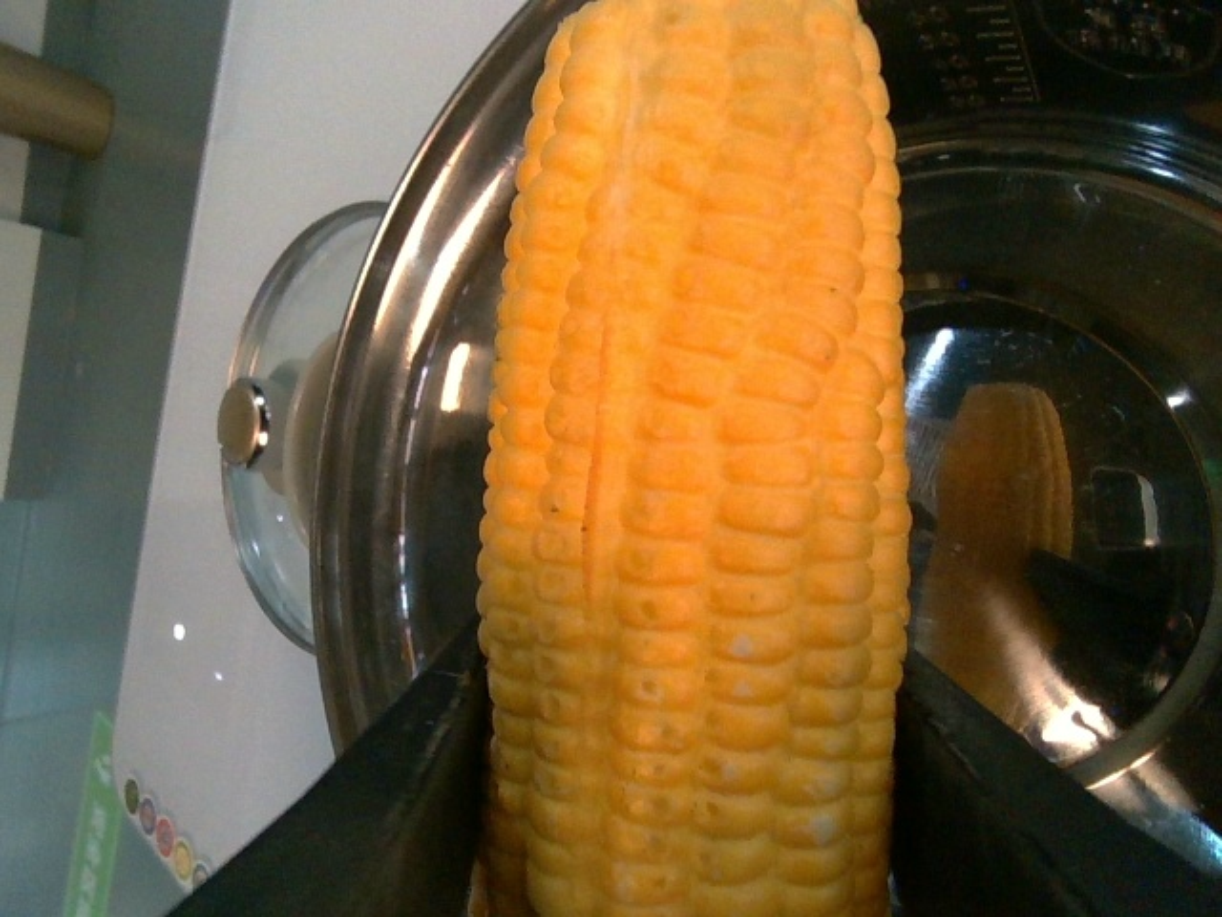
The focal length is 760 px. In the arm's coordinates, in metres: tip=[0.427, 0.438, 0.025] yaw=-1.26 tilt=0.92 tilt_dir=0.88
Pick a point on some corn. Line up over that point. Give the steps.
Corn: at (697, 476)
Where the gripper would land: (671, 638)
Offset right in the image ≈ 0.019 m
Offset up in the image ≈ 0.015 m
Image right, in the arm's axes = (cos(yaw), sin(yaw)) = (cos(-1.26), sin(-1.26)) = (0.306, -0.952)
Image up, in the arm's axes = (-sin(yaw), cos(yaw)) = (0.952, 0.306)
Move = offset right × image right + offset up × image up = 0.019 × (0.306, -0.952) + 0.015 × (0.952, 0.306) = (0.020, -0.013) m
New position = tip + move = (0.427, 0.438) + (0.020, -0.013) = (0.447, 0.425) m
Distance to move = √(0.020² + (-0.013)²) = 0.024 m
Already lined up (within 0.02 m)? 0.024 ≥ 0.02, so no
